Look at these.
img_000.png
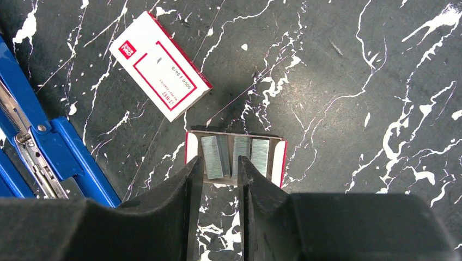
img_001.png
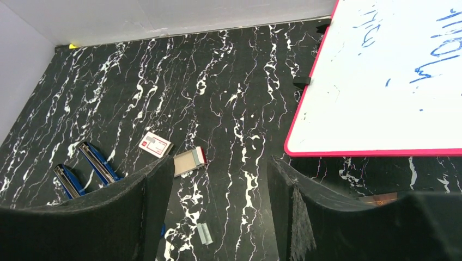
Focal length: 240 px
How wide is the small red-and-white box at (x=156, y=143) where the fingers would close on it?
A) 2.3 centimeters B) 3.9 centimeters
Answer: B) 3.9 centimeters
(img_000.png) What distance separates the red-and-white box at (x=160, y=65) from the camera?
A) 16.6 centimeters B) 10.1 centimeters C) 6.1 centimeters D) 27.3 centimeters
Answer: A) 16.6 centimeters
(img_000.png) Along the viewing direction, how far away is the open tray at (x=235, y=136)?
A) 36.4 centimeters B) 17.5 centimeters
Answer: B) 17.5 centimeters
